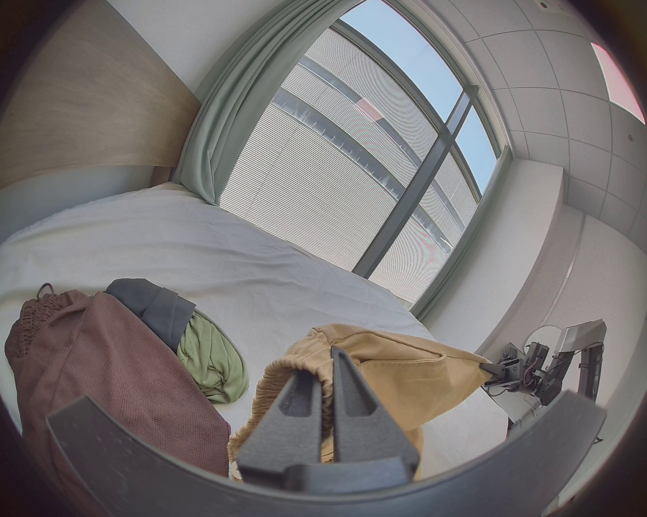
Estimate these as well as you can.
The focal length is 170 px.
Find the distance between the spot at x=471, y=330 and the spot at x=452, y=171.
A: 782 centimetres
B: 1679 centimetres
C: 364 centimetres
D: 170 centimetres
D
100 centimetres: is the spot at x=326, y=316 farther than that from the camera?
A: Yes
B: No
B
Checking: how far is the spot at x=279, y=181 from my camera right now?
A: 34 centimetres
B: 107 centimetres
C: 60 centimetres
B
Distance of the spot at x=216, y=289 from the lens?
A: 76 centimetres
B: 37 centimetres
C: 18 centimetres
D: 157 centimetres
B
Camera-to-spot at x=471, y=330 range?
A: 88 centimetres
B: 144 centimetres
B
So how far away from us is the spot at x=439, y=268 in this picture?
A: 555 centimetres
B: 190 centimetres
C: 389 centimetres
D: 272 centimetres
B
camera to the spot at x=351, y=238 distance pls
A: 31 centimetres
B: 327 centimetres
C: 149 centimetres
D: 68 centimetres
C
